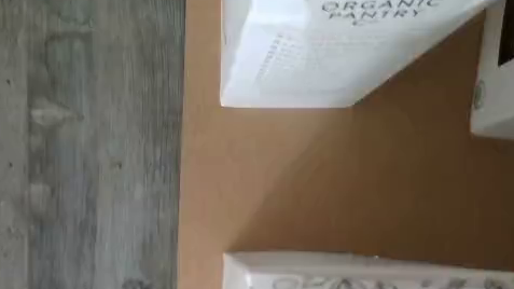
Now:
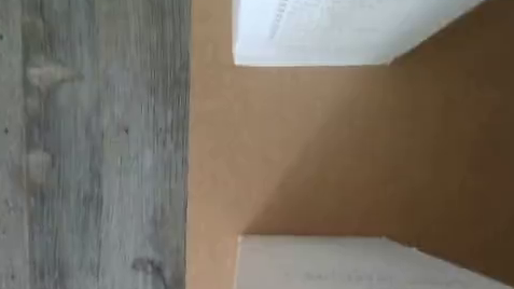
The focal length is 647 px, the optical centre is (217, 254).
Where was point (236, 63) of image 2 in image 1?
[222, 105]
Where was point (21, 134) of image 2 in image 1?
[24, 167]
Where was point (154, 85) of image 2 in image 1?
[145, 126]
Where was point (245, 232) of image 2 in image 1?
[229, 250]
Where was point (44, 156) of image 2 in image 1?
[45, 188]
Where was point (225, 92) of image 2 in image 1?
[213, 129]
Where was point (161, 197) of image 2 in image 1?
[150, 225]
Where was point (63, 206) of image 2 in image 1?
[60, 233]
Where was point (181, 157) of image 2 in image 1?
[168, 190]
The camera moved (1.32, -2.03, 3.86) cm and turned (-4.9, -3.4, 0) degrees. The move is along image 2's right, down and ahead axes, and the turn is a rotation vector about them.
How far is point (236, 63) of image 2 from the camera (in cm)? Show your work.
Match in image 1: (222, 105)
Lens distortion: small
Without the rotation = (222, 105) rotated by (4.9, 3.4, 0) degrees = (261, 45)
Disparity in x = 261 - 236 = 25 px
Pixels from centre = 261 - 217 = 44 px
Depth = (focal length · move right - pixels from centre · move ahead) / disparity = (647 · 1.32 - 44 · 3.86) / 25 = (854.04 - 169.84) / 25 = 684.2 / 25 = 27.4 cm
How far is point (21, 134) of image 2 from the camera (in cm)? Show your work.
Match in image 1: (24, 167)
Lens distortion: small
Without the rotation = (24, 167) rotated by (4.9, 3.4, 0) degrees = (63, 112)
Disparity in x = 63 - 21 = 42 px
Pixels from centre = 63 - 217 = -154 px
Depth = (focal length · move right - pixels from centre · move ahead) / disparity = (647 · 1.32 - (-154) · 3.86) / 42 = (854.04 - (-594.44)) / 42 = 1448.48 / 42 = 34.5 cm
